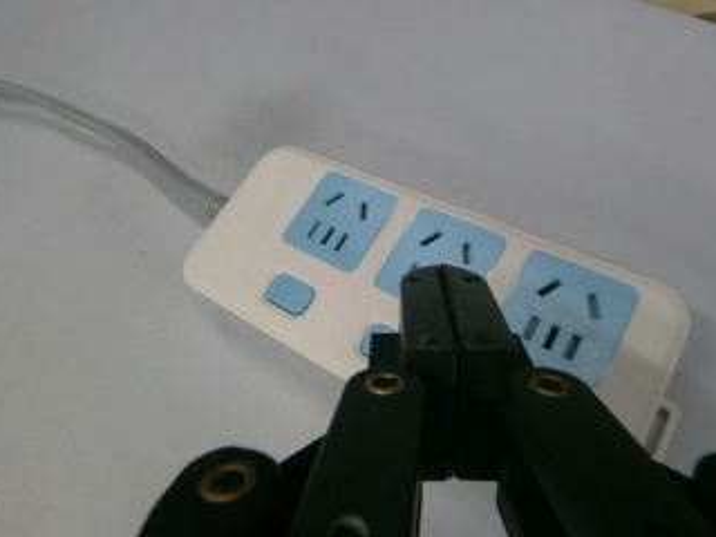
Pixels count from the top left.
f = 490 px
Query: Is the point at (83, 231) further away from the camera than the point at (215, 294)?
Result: yes
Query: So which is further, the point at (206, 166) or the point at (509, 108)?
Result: point at (206, 166)
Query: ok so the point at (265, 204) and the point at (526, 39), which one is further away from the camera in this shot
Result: point at (526, 39)
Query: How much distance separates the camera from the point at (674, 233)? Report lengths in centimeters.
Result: 16.7
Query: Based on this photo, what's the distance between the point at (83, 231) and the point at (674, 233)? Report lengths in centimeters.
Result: 26.8
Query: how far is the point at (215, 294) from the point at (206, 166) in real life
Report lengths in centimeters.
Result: 9.8
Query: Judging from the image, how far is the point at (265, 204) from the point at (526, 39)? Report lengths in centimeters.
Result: 14.4
